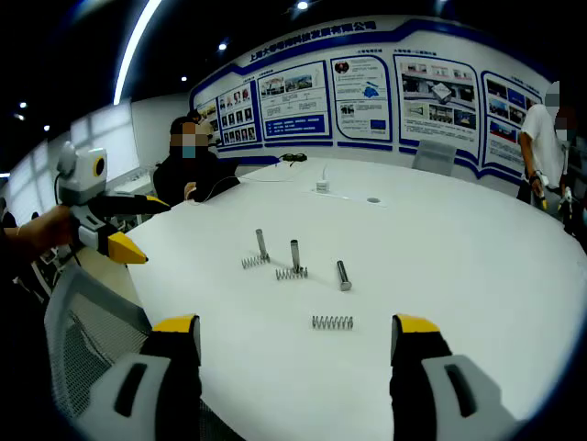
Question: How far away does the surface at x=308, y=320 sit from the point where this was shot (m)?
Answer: About 0.231 metres.

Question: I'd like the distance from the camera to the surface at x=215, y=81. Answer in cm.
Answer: About 276.7 centimetres.

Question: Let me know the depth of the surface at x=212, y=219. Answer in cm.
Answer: About 53.7 centimetres.

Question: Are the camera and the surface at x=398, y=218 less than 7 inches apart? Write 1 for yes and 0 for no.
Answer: 0

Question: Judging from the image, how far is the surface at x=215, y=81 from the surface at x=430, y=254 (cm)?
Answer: About 426.6 centimetres.

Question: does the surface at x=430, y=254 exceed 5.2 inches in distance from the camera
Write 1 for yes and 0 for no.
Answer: 1

